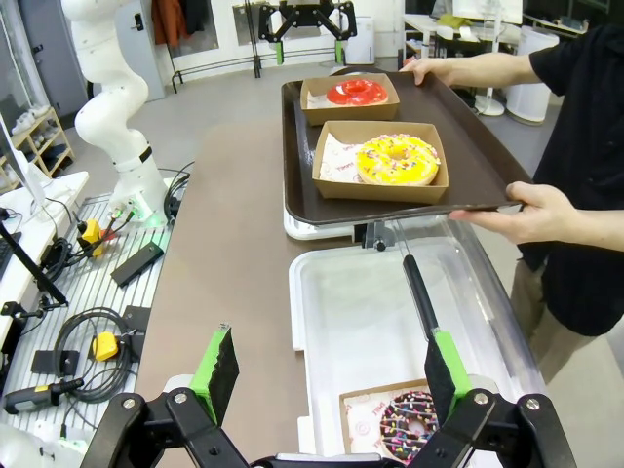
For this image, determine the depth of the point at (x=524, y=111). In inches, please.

107.0 in

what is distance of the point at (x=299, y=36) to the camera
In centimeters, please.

371.4 cm

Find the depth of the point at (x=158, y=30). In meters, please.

3.351 m

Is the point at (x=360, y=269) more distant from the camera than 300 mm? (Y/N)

Y

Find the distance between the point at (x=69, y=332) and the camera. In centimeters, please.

68.9 cm

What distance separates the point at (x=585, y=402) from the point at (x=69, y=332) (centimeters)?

193.4 cm

